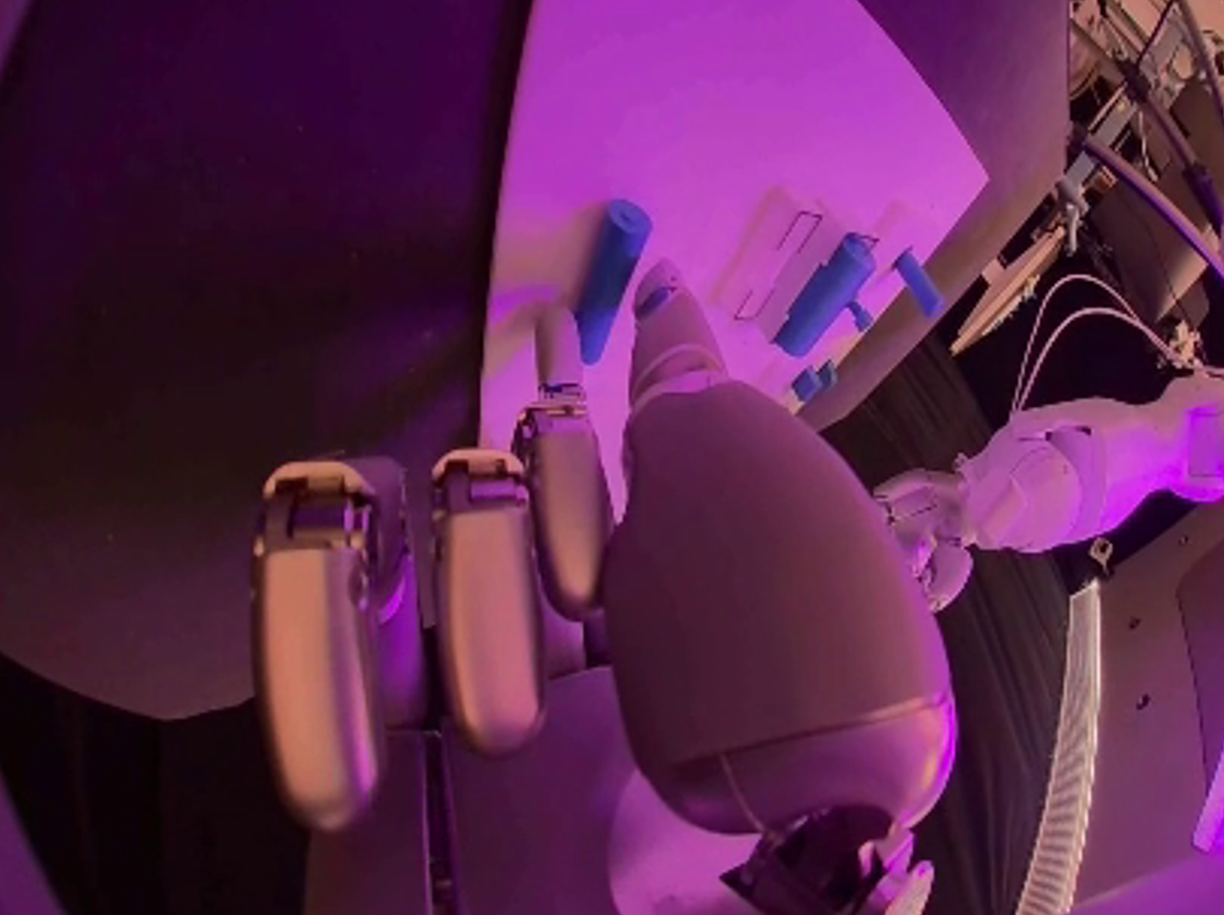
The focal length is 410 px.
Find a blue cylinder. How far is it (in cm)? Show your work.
Position in the image: (832, 288)
Opposite edges: (783, 345), (866, 246)
Apparent size = √((866 − 783)² + (345 − 246)²) = 129 px
Actual size ≈ 5.9 cm
Depth = focal length × actual size / apparent size = 410 × 5.9 / 129 = 18.8 cm
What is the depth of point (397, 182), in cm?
7.9
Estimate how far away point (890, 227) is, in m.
0.214
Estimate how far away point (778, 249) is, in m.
0.157
